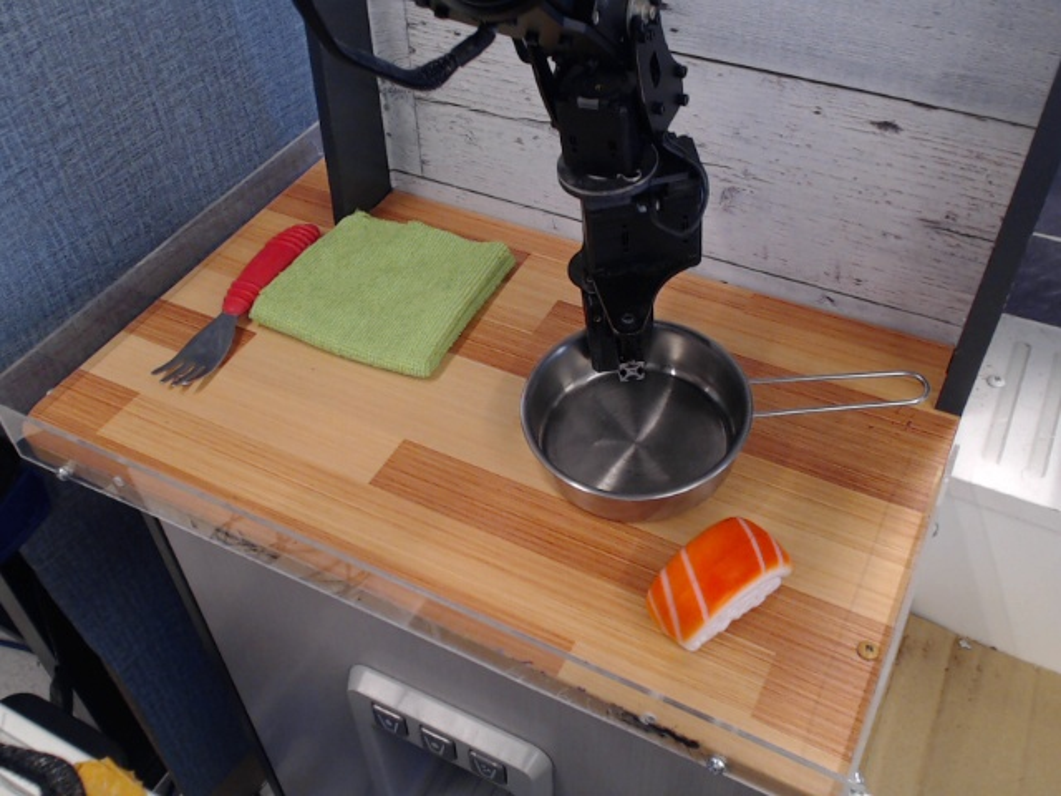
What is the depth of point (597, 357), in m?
0.46
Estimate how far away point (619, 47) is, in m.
0.34
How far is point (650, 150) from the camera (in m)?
0.40
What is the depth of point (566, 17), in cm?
31.3
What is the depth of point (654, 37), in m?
0.35
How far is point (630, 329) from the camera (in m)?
0.40
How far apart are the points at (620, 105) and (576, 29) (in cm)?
5.5
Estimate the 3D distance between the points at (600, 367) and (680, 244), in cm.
7.5
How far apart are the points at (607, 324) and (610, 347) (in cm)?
2.5
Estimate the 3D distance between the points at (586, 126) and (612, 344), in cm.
11.3
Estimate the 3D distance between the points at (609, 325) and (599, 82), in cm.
10.7
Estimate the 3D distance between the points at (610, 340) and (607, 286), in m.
0.05
